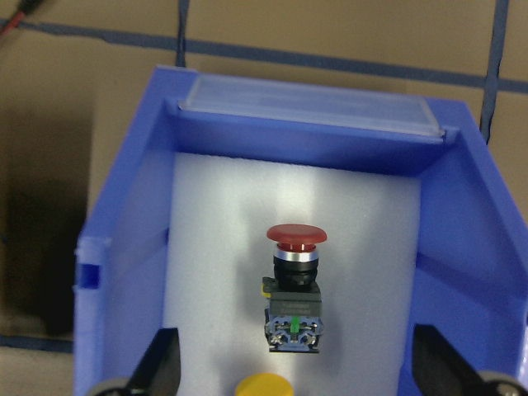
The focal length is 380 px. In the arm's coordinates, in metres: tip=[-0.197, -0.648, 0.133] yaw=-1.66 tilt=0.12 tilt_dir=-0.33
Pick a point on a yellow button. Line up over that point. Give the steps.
Yellow button: at (265, 384)
Where the gripper would land: (282, 292)
Error right in the picture ≈ -0.011 m
Error up in the picture ≈ -0.068 m
Picture right, in the arm's axes = (cos(yaw), sin(yaw)) = (cos(-1.66), sin(-1.66)) = (-0.089, -0.996)
Picture up, in the arm's axes = (-sin(yaw), cos(yaw)) = (0.996, -0.089)
Move = error right × picture right + error up × picture up = -0.011 × (-0.089, -0.996) + (-0.068) × (0.996, -0.089) = (-0.067, 0.017) m
Goal = tip + move = (-0.197, -0.648) + (-0.067, 0.017) = (-0.264, -0.631) m
Length of the move = √((-0.067)² + 0.017²) = 0.069 m
Lined up before moving (within 0.02 m)? 0.069 ≥ 0.02, so no
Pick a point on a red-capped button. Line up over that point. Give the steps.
Red-capped button: at (292, 237)
Where the gripper would land: (282, 292)
Error right in the picture ≈ 0.007 m
Error up in the picture ≈ 0.034 m
Picture right, in the arm's axes = (cos(yaw), sin(yaw)) = (cos(-1.66), sin(-1.66)) = (-0.089, -0.996)
Picture up, in the arm's axes = (-sin(yaw), cos(yaw)) = (0.996, -0.089)
Move = error right × picture right + error up × picture up = 0.007 × (-0.089, -0.996) + 0.034 × (0.996, -0.089) = (0.033, -0.010) m
Goal = tip + move = (-0.197, -0.648) + (0.033, -0.010) = (-0.164, -0.658) m
Length of the move = √(0.033² + (-0.010)²) = 0.034 m
Lined up before moving (within 0.02 m)? 0.034 ≥ 0.02, so no
